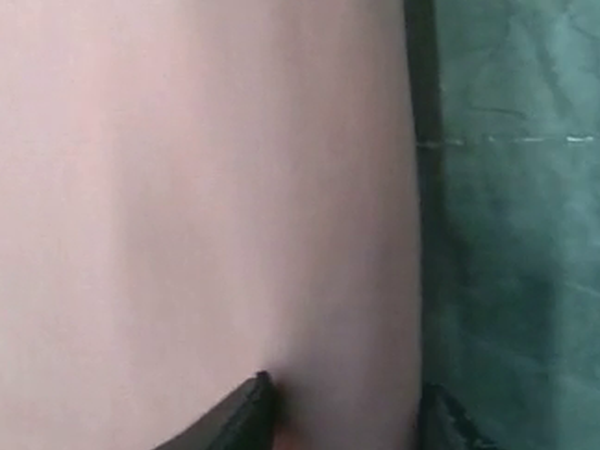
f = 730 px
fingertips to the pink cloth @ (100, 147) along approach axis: 1.9 inches
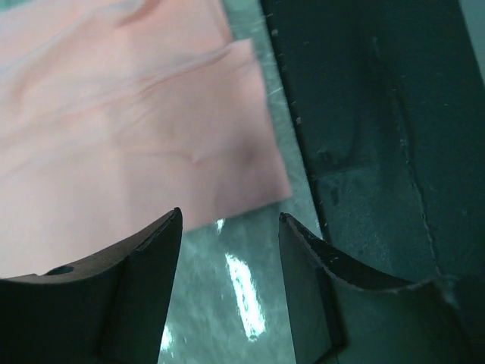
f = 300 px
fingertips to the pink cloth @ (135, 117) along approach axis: 3.8 inches
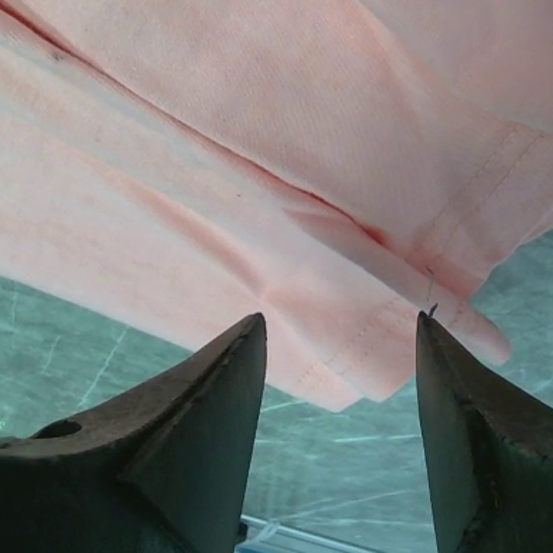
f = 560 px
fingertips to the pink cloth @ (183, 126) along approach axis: 1.4 inches
